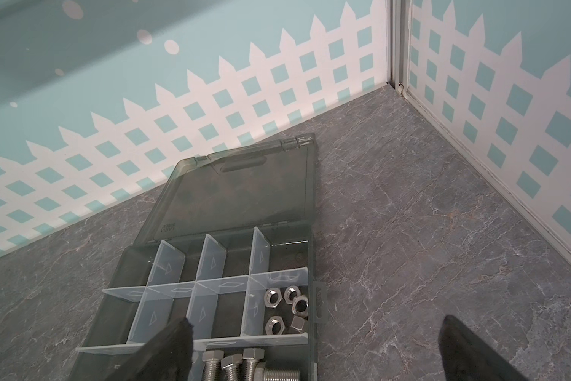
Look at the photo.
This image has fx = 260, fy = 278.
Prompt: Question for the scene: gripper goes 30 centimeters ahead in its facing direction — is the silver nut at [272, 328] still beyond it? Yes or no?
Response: No.

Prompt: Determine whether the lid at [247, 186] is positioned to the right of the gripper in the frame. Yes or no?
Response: No.

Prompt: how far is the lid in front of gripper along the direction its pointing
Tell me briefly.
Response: 36.2 centimeters or so.

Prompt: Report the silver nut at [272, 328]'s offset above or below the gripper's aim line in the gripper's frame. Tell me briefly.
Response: Shift 20.3 centimeters down.

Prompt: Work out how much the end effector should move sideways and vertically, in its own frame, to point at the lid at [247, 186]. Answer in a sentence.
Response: It's 12.1 centimeters left and 12.2 centimeters down in the gripper's frame.

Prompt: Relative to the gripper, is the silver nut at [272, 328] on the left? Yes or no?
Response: Yes.

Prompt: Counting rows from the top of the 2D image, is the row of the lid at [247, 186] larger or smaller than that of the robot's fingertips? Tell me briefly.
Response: The row number is smaller for the lid at [247, 186].

